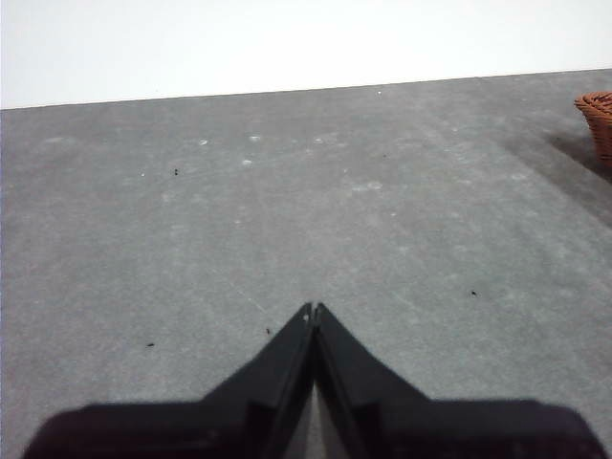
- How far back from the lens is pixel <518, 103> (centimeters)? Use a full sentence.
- Relative to the camera, pixel <518, 103> sits at a depth of 64.8 cm.
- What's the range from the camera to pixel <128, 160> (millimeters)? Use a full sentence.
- From where the picture was taken, pixel <128, 160> is about 501 mm away.
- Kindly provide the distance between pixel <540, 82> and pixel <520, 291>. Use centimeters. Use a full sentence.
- Pixel <540, 82> and pixel <520, 291> are 56.4 cm apart.
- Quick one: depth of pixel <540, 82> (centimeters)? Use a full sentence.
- The camera sees pixel <540, 82> at a depth of 73.2 cm.
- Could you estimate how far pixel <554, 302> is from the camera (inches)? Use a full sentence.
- From where the picture was taken, pixel <554, 302> is about 11.8 in away.
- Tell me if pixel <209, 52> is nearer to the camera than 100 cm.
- Yes
